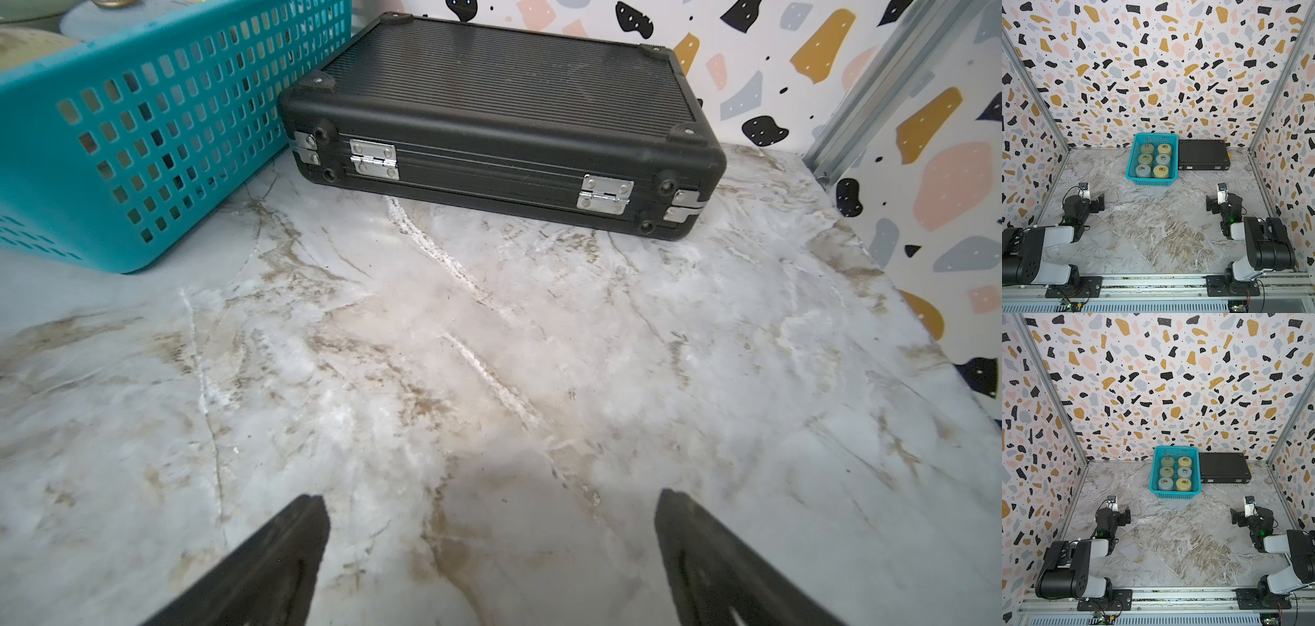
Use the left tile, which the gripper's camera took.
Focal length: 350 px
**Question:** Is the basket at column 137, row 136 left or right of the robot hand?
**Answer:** Left.

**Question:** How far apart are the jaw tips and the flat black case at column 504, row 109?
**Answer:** 22.9 cm.

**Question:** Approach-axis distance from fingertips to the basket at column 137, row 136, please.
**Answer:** 13.2 cm.

